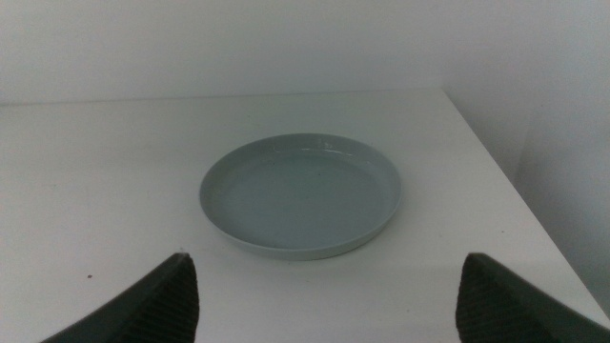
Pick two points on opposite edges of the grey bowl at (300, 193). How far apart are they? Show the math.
Physical span ≈ 17.9 cm
Edge pixels: (199, 196), (399, 196)
Apparent span = 399 - 199 = 200 px
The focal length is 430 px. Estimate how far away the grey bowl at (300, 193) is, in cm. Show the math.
Depth = focal length × physical span / apparent span = 430 × 17.9 / 200 = 38.5 cm
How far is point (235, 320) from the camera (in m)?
0.296
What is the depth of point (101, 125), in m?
0.547
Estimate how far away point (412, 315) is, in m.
0.294
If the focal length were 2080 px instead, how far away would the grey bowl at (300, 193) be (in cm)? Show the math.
Depth = focal length × physical span / apparent span = 2080 × 17.9 / 200 = 186.2 cm
